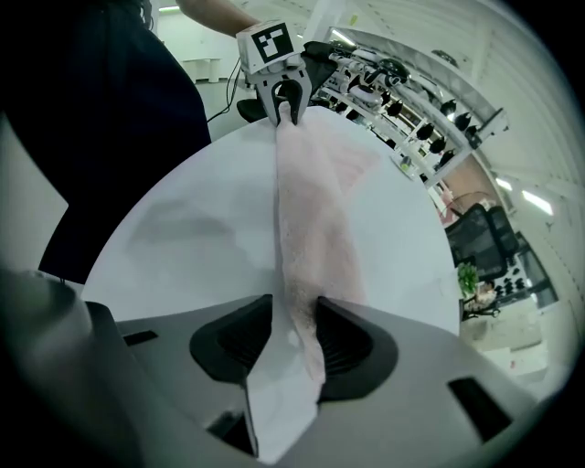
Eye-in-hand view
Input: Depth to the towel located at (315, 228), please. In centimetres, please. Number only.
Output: 13.6
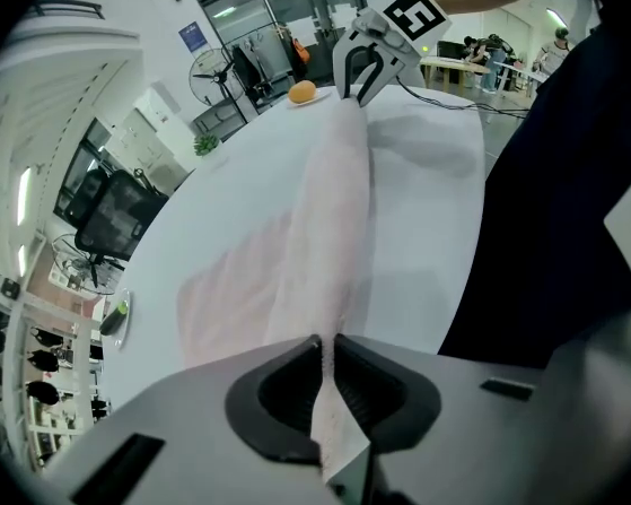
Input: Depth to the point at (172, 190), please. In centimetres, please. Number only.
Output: 246.7
